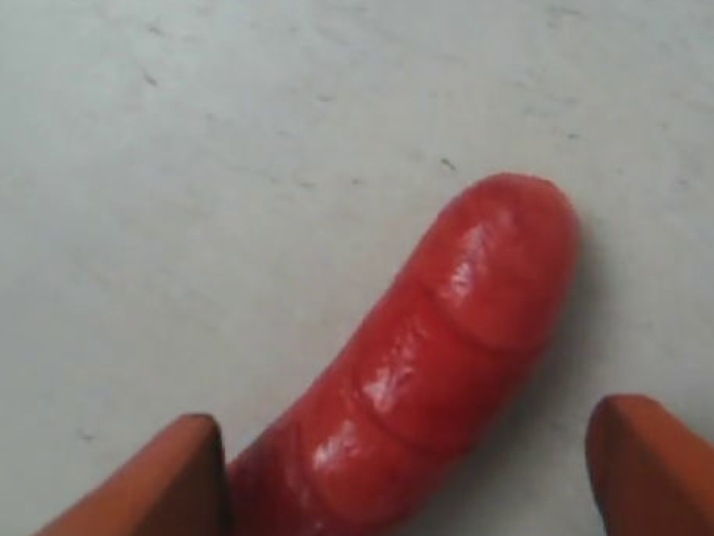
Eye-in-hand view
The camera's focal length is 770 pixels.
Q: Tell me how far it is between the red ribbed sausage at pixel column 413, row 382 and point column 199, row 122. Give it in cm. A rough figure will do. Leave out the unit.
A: 7
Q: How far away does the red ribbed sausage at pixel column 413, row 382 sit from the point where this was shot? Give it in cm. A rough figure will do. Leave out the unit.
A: 12
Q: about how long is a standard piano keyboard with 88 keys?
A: about 1.2 metres
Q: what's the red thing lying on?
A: it's lying on a pale surface with small dark marks.
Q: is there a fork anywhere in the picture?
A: no, there's no fork in view.
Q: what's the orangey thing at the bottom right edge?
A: one of the gripper's fingers
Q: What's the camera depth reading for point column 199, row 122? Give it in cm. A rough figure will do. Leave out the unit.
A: 15
